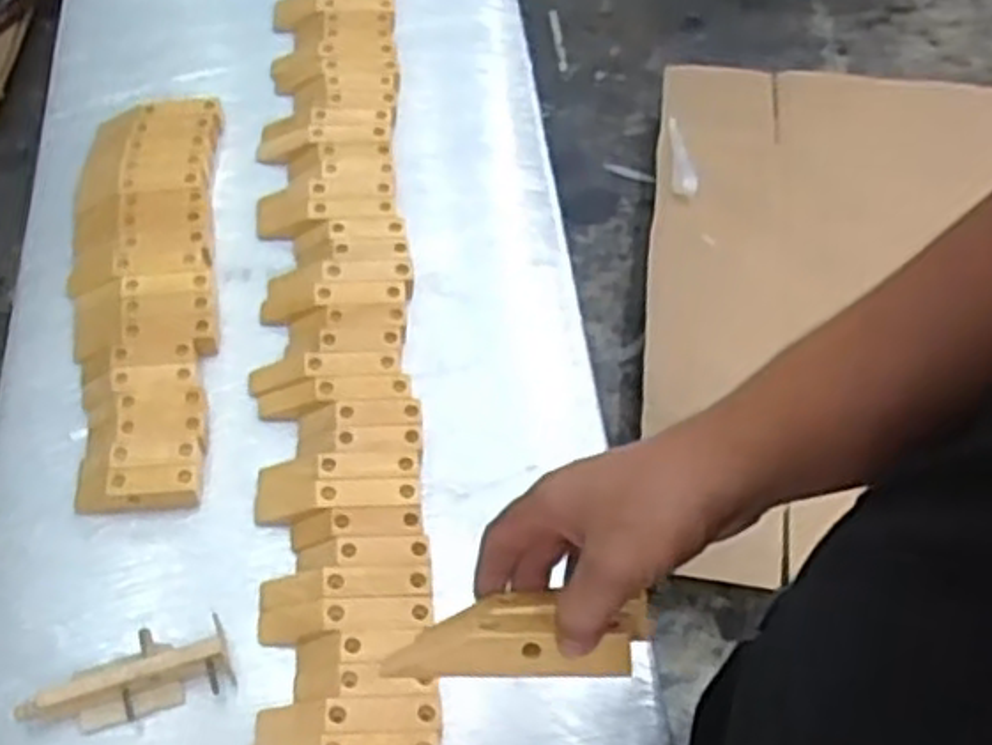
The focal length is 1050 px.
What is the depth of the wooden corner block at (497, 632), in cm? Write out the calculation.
Opposite edges: (382, 661), (632, 656)
Physical span ≈ 13.2 cm
Apparent span = √((632 − 382)² + (661 − 656)²) = 250 px
Depth = focal length × physical span ÷ apparent span = 1050 × 13.2 ÷ 250 = 55.4 cm
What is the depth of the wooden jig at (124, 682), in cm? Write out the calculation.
Opposite edges: (16, 719), (228, 645)
Physical span ≈ 15.7 cm
Apparent span = √((228 − 16)² + (719 − 645)²) = 225 px
Depth = focal length × physical span ÷ apparent span = 1050 × 15.7 ÷ 225 = 73.3 cm
